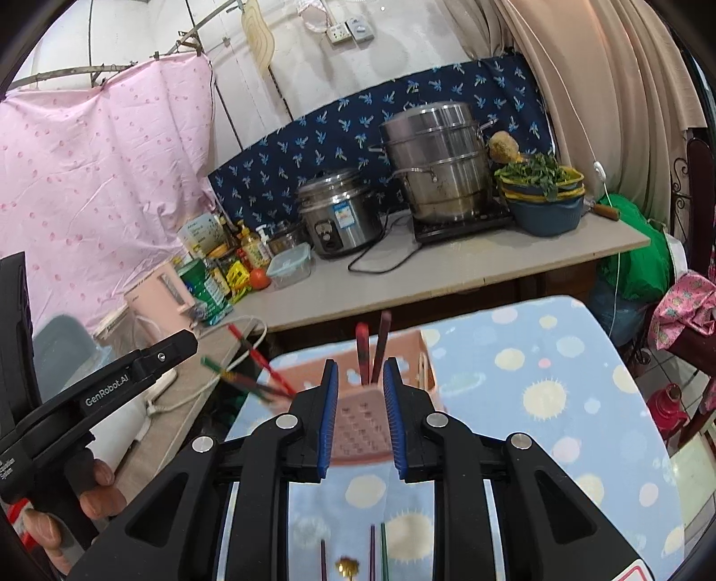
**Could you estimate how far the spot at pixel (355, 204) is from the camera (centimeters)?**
About 81.3 centimeters.

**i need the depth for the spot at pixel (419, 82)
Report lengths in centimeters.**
About 75.6 centimeters.

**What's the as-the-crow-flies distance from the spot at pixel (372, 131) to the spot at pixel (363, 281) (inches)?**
About 24.1 inches.

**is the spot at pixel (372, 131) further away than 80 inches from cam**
No.

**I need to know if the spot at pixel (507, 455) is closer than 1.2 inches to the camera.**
No.

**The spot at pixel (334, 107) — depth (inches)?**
About 33.5 inches.

